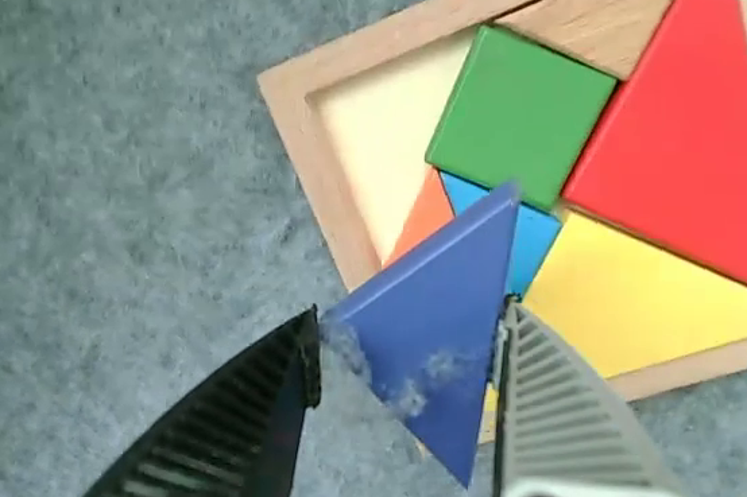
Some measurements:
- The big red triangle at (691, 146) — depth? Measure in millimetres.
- approximately 148 millimetres
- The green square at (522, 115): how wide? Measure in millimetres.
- approximately 34 millimetres
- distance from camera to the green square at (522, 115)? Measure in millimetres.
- approximately 149 millimetres
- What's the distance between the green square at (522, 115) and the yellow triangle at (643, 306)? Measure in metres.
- approximately 0.061 metres
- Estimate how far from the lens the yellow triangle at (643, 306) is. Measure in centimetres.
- approximately 16.1 centimetres
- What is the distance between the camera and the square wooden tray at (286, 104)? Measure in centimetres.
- approximately 15.7 centimetres
